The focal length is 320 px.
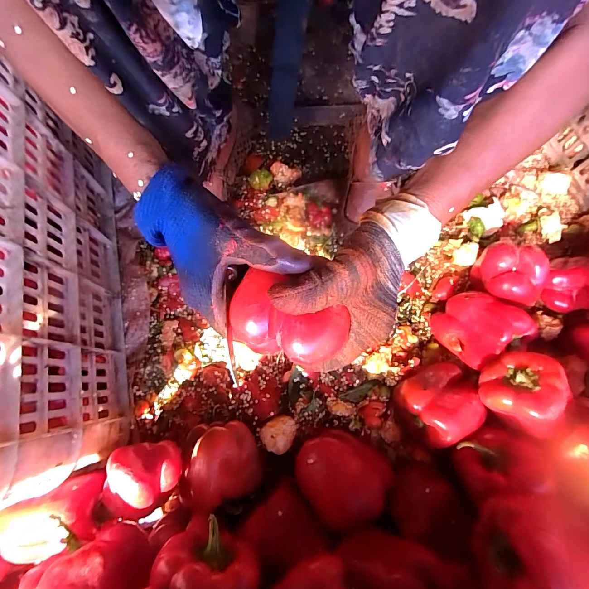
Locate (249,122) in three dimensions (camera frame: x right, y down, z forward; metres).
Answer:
(-0.064, -0.248, 0.457)

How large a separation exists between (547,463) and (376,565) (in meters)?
0.200

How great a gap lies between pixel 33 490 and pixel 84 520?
0.274 feet

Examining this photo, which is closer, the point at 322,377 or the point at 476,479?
the point at 476,479

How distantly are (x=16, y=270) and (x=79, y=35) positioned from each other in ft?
0.683

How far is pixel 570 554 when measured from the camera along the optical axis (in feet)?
0.814

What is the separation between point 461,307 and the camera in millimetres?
415

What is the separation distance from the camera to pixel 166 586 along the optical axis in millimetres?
248

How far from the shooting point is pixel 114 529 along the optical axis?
0.302m

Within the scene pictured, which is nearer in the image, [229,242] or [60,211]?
[229,242]

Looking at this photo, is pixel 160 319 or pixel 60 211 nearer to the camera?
pixel 60 211

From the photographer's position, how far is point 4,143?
1.007 feet

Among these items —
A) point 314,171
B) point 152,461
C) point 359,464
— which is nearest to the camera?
point 152,461

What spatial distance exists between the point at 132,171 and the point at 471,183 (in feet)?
0.832

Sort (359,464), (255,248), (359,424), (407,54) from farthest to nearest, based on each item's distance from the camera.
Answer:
(359,424) → (359,464) → (255,248) → (407,54)

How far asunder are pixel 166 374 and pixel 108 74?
0.342 metres

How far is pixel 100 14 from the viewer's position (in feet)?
0.520

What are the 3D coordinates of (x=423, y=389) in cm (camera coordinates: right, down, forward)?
(15.3, 11.3, 37.7)

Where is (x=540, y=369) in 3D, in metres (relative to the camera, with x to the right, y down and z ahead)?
(0.260, 0.080, 0.335)

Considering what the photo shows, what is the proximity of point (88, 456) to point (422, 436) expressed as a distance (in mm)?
384

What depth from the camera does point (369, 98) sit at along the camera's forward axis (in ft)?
0.785

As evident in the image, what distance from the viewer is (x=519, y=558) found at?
0.258m

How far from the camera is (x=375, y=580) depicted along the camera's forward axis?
0.929 feet
